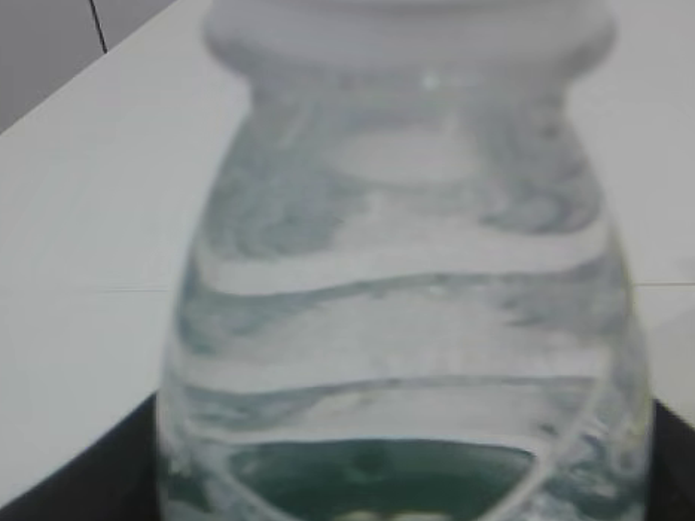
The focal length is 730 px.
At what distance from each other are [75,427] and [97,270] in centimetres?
10.5

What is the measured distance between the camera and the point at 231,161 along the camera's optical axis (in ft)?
1.411

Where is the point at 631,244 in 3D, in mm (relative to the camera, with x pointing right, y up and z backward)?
(130, 7, -331)

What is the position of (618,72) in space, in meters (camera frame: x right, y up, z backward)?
(0.193, 0.134, -0.509)

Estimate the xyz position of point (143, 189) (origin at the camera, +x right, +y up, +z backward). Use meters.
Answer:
(-0.116, 0.041, -0.424)

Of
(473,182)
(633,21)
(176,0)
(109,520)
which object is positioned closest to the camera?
(109,520)

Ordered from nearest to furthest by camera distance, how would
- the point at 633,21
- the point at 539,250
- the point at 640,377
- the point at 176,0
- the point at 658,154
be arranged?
the point at 640,377, the point at 539,250, the point at 658,154, the point at 633,21, the point at 176,0

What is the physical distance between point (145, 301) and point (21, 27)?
0.710 meters

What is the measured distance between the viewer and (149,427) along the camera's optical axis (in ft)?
0.321

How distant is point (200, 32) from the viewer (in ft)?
2.259

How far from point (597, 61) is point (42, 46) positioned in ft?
2.241

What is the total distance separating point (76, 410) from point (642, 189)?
0.926 feet

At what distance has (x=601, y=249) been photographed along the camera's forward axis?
0.327 metres

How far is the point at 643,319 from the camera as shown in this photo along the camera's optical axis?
287 mm

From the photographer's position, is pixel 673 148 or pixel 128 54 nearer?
pixel 673 148

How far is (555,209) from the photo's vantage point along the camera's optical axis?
353 millimetres

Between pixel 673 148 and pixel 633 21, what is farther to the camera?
pixel 633 21

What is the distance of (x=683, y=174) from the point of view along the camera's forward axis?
0.378 m

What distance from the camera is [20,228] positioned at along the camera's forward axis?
1.306 feet

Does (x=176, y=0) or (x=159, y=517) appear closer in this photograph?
(x=159, y=517)

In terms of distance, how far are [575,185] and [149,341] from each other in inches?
8.79

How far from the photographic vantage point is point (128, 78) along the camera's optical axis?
1.944 ft

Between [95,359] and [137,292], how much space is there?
0.148 ft
